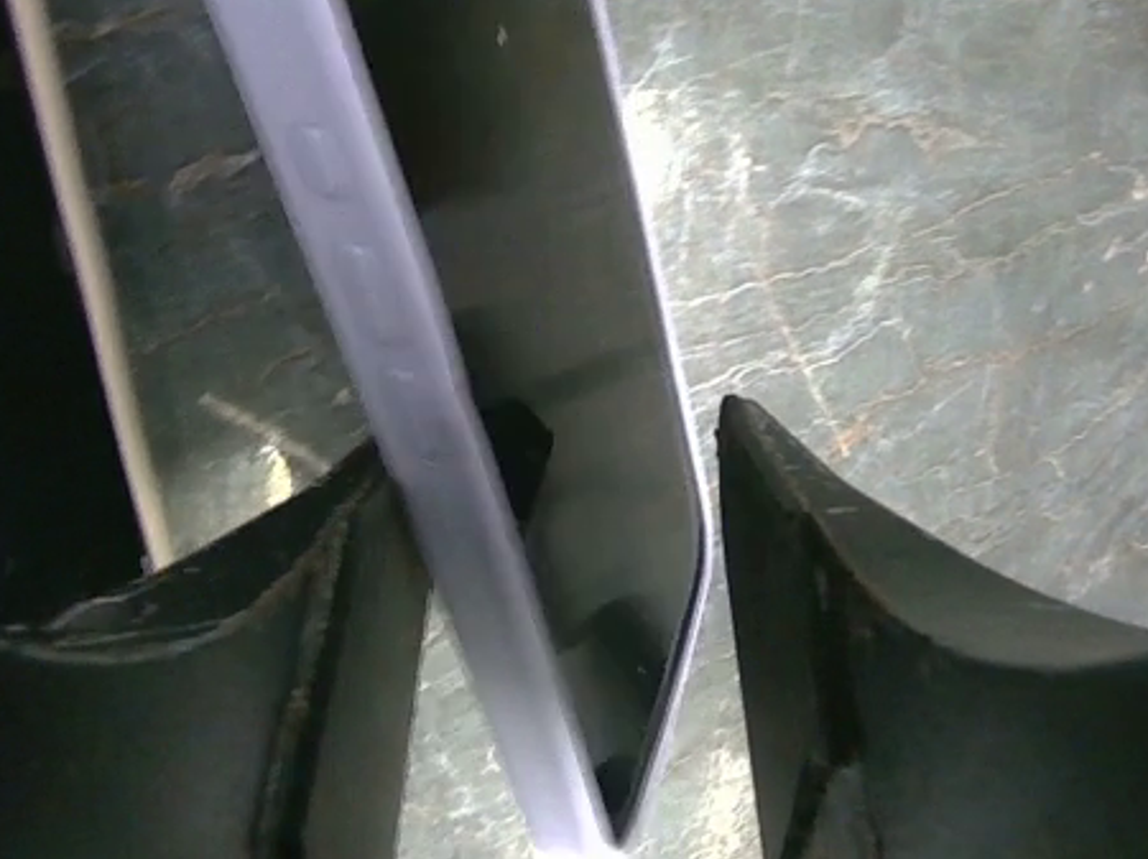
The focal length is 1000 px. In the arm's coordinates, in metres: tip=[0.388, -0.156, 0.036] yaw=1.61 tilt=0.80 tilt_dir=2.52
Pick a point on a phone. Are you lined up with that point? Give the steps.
Phone: at (488, 192)
Where the gripper would land if it went straight down: (579, 421)
Offset right in the picture ≈ -0.020 m
Offset up in the picture ≈ 0.039 m
Picture right, in the arm's axes = (cos(yaw), sin(yaw)) = (cos(1.61), sin(1.61)) = (-0.039, 0.999)
Picture up, in the arm's axes = (-sin(yaw), cos(yaw)) = (-0.999, -0.039)
Move = offset right × picture right + offset up × picture up = -0.020 × (-0.039, 0.999) + 0.039 × (-0.999, -0.039) = (-0.038, -0.022) m
Target = tip + move = (0.388, -0.156) + (-0.038, -0.022) = (0.350, -0.178) m
Length of the move = √((-0.038)² + (-0.022)²) = 0.044 m
Lined up (within 0.02 m)? 0.044 ≥ 0.02, so no
